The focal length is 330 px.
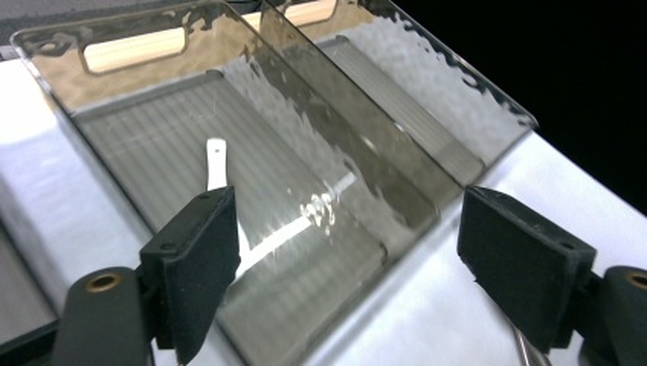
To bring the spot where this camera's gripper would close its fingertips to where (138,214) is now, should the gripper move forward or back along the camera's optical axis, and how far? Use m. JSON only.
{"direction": "forward", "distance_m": 0.056}

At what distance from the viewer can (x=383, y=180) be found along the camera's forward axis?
249 mm

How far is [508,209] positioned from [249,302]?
192mm

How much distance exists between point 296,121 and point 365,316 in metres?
0.170

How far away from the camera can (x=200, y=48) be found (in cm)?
31.0

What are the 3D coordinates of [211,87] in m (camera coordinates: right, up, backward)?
(-0.112, 0.096, -0.330)

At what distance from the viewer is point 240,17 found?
0.283 metres

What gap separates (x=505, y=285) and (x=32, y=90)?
0.361 meters

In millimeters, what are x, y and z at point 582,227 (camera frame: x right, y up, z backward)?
(293, -51, -372)

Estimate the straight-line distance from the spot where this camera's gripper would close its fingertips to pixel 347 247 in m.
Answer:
0.167

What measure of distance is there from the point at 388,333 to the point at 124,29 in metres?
0.304

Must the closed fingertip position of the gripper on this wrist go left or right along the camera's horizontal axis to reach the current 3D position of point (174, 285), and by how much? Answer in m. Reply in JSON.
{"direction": "left", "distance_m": 0.038}

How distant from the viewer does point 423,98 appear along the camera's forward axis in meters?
0.406

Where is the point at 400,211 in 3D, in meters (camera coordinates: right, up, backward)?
(0.058, -0.021, -0.250)

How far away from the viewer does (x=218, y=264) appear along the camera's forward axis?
83mm

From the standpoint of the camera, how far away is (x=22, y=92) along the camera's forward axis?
0.270 meters

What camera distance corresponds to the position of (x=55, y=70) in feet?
0.778

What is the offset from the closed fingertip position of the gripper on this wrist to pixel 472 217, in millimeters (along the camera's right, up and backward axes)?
(32, -2, 22)

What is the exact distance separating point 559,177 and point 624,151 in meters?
0.249

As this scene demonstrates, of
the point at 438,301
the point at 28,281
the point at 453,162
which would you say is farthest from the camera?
the point at 453,162

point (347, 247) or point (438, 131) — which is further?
point (438, 131)

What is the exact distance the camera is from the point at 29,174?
0.773 ft

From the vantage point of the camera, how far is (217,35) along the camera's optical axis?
310mm

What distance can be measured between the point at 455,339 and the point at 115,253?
25.9 cm

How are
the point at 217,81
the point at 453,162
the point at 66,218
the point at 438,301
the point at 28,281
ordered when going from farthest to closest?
the point at 453,162 > the point at 217,81 > the point at 438,301 > the point at 66,218 > the point at 28,281

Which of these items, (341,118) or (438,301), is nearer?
(341,118)

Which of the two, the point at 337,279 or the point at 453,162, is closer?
the point at 337,279
